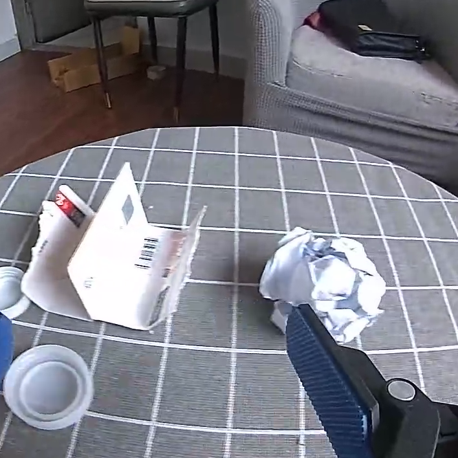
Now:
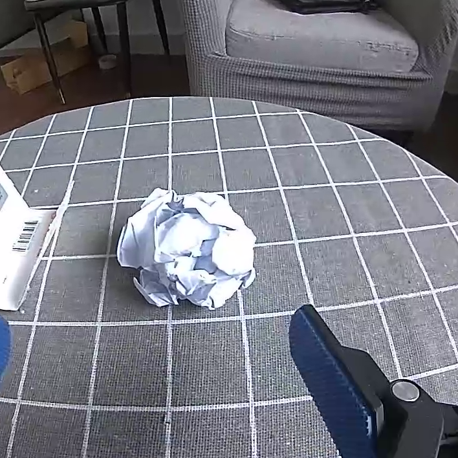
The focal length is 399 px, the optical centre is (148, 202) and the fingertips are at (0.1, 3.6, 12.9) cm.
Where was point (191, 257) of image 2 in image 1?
[342, 297]
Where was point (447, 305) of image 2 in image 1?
out of view
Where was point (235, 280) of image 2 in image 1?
[366, 319]
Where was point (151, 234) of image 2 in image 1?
[299, 271]
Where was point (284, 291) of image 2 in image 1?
[393, 331]
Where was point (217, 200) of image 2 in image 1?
[356, 246]
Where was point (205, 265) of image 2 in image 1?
[349, 305]
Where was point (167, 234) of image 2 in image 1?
[321, 274]
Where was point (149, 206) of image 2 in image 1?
[290, 243]
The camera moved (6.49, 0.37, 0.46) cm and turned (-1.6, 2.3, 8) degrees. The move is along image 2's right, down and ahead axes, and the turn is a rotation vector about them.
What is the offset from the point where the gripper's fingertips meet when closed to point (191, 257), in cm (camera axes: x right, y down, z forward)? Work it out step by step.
Match in image 1: (342, 297)
Lens distortion: too large to triangulate
Estimated depth ~ 15.4 cm
Right of the camera = (x - centre x) * depth / focal length = (191 - 148) * 15.4 / 399 = 1.7 cm
Down from the camera = (y - centre y) * depth / focal length = (257 - 202) * 15.4 / 399 = 2.1 cm
Offset = (right, down, depth) - fingertips = (1.7, 2.1, 15.4) - (0.1, 3.6, 12.9) = (1.6, -1.5, 2.5) cm
Would the fingertips close on that exact spot? no
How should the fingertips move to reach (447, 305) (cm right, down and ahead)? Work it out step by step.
Match in image 1: out of view, so can't triangulate
Estimated depth ~ 14.5 cm
Right of the camera ~ 14.2 cm
Down from the camera ~ 4.9 cm
Offset = (right, down, depth) - fingertips = (14.2, 4.9, 14.5) - (0.1, 3.6, 12.9) = (14.1, 1.3, 1.6) cm
Would the fingertips close on that exact spot? no
